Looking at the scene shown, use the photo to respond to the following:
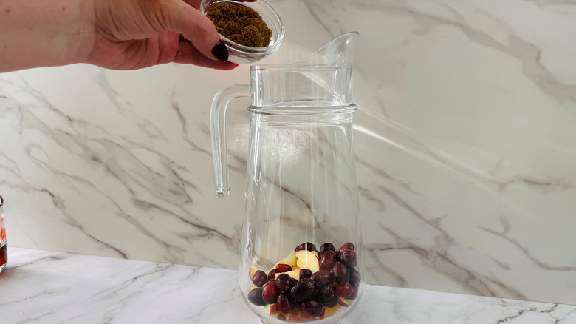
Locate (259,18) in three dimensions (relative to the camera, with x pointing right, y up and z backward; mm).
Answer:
(-39, 199, -620)

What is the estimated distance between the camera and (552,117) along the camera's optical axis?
2.15 ft

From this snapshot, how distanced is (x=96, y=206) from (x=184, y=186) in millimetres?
203

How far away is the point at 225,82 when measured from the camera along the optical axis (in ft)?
2.50

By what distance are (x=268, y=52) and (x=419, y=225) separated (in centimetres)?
37

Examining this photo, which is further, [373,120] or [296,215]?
[373,120]

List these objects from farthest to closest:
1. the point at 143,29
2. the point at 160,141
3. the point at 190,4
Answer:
1. the point at 160,141
2. the point at 190,4
3. the point at 143,29

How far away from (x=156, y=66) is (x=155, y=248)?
1.14 ft

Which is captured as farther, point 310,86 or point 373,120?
point 373,120

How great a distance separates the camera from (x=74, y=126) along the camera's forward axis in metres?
0.87

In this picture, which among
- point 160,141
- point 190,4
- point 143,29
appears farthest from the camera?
point 160,141

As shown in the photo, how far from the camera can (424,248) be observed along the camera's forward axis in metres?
0.74

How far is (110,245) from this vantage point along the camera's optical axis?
0.90m

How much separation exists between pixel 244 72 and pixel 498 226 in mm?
475

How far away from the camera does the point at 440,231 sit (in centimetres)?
73

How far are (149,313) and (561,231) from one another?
2.13 ft

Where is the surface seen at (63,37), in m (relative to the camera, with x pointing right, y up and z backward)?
(-0.28, 0.16, -0.57)

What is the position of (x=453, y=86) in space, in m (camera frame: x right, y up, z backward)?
(0.25, 0.11, -0.68)

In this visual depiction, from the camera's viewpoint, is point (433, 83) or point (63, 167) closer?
point (433, 83)

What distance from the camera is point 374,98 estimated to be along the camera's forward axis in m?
0.71

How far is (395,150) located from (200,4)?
366mm

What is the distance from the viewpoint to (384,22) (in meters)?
0.68

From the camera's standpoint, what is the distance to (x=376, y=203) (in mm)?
741
